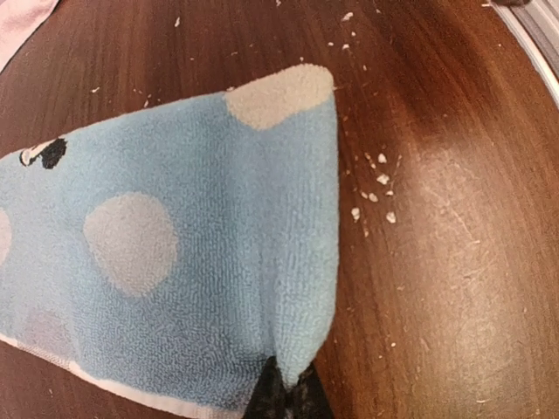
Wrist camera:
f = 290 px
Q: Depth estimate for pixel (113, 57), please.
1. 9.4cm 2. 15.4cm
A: 2. 15.4cm
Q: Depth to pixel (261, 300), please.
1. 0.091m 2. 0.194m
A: 1. 0.091m
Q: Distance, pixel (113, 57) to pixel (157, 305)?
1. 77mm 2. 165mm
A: 2. 165mm
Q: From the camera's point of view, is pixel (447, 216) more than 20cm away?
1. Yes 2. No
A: 2. No
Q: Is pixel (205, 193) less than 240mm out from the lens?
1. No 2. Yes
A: 2. Yes
